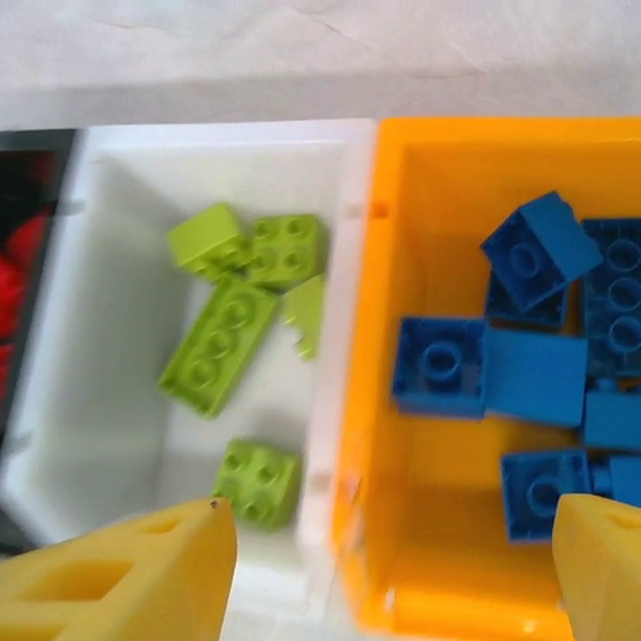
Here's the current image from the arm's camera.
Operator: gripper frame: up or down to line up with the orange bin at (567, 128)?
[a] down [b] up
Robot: b
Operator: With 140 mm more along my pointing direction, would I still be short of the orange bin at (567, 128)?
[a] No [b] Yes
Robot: a
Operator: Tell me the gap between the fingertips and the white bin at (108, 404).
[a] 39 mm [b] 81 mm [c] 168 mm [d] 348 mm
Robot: c
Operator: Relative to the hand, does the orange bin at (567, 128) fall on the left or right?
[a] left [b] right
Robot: b
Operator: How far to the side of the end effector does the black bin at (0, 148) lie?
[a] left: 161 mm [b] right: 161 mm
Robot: a
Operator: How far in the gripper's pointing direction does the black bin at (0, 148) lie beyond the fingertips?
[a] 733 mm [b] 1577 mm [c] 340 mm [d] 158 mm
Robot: d
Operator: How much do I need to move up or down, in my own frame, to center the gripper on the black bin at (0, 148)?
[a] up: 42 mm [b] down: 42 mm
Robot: a
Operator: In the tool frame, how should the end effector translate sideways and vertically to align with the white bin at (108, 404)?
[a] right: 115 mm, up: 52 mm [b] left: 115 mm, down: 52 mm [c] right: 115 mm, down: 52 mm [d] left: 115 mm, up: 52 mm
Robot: b
